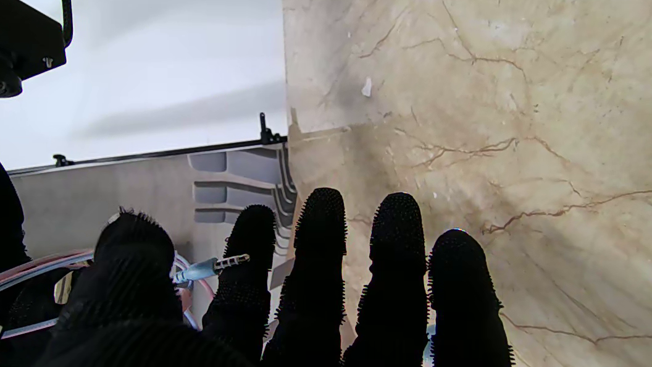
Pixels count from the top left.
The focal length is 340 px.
### Which one is closer up, the spot at column 91, row 44 or the spot at column 362, row 43?
spot at column 362, row 43

### Which one is closer up, the spot at column 560, row 343 or the spot at column 27, row 151?
spot at column 560, row 343

### Which one is closer up, the spot at column 339, row 26 or the spot at column 104, row 203?
spot at column 339, row 26

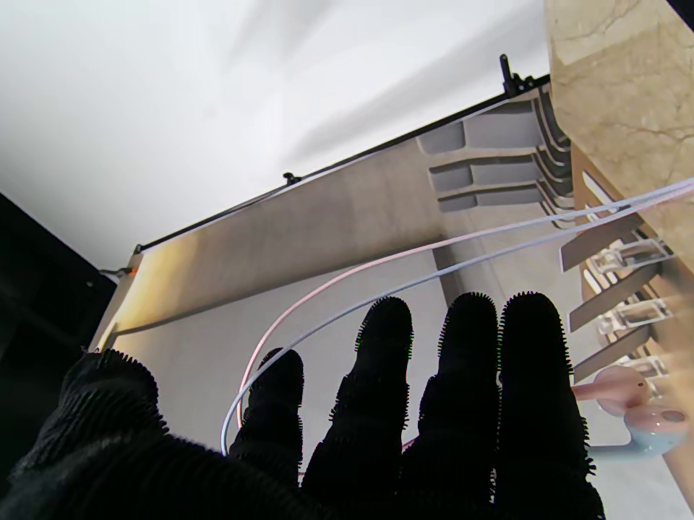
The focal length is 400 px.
### Which one is closer up, the spot at column 236, row 180 or the spot at column 599, row 50?
spot at column 599, row 50

### Which one is closer up, the spot at column 31, row 396 or the spot at column 134, row 74?
spot at column 134, row 74

### Which one is closer up, the spot at column 195, row 133 or the spot at column 55, row 292?
spot at column 195, row 133

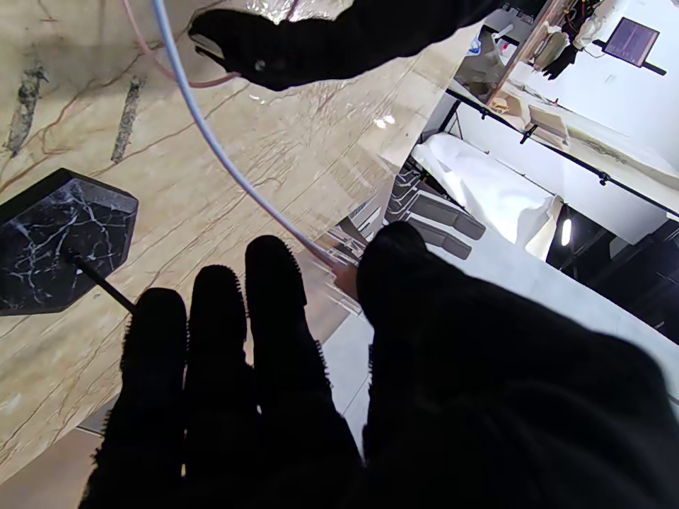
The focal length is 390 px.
### Which one is closer up, the spot at column 237, row 254 or the spot at column 27, row 449?
spot at column 27, row 449

### Which one is closer up, the spot at column 538, row 281 or the spot at column 276, row 184?
spot at column 276, row 184

### Which one is closer up, the spot at column 609, row 118 or the spot at column 353, row 403?
spot at column 353, row 403

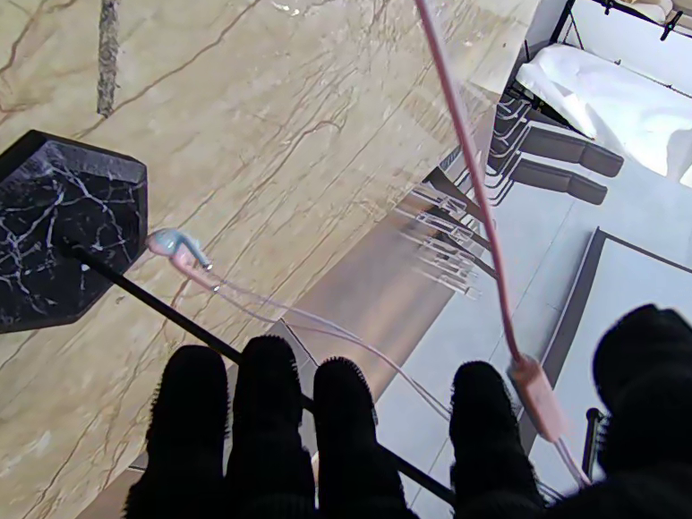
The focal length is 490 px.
### Which one is closer up, the spot at column 17, row 236 or the spot at column 684, row 62?
spot at column 17, row 236

### Which one is closer up, the spot at column 43, row 1 or the spot at column 23, row 402?
spot at column 43, row 1

### Which one is closer up, the spot at column 431, row 378 or the spot at column 139, row 106?
spot at column 139, row 106

